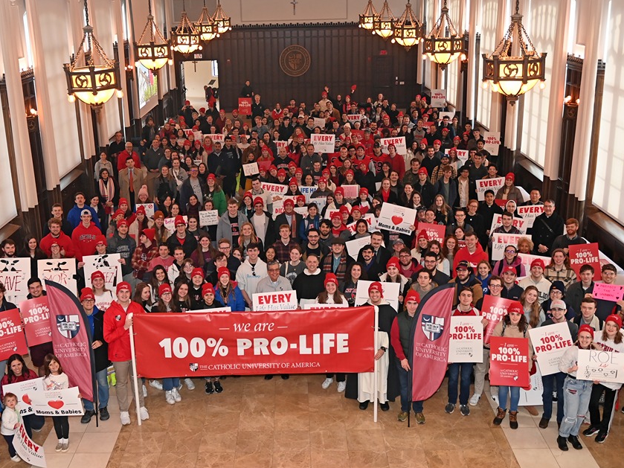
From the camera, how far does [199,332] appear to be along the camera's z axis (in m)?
9.29

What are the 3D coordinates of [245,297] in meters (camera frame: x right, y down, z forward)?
(-0.94, 0.89, 10.58)

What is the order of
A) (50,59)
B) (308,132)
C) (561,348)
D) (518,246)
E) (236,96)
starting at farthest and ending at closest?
(236,96) → (308,132) → (50,59) → (518,246) → (561,348)

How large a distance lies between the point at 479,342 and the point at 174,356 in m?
3.76

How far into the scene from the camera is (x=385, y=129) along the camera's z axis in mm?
19627

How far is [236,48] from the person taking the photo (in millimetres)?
34398

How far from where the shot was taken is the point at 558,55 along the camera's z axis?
14.8 m

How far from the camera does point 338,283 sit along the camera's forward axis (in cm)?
1045

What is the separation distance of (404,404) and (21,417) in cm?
460

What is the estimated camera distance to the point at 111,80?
11.7 metres

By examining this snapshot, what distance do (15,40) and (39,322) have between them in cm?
637

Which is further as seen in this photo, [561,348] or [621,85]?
[621,85]

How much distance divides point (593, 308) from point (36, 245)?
7890 mm

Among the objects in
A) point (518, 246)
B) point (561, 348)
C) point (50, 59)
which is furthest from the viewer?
point (50, 59)

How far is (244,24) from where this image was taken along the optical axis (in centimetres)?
3405

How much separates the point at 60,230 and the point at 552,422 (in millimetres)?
7863

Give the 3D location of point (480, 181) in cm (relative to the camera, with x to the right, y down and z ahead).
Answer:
(326, -102, 1453)

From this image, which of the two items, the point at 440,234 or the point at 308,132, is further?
the point at 308,132

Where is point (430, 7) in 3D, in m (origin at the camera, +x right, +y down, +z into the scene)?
(4.94, -9.45, 31.48)

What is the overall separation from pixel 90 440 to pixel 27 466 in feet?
2.60

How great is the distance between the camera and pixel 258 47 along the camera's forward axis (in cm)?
3439

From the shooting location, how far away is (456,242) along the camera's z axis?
11.1 meters
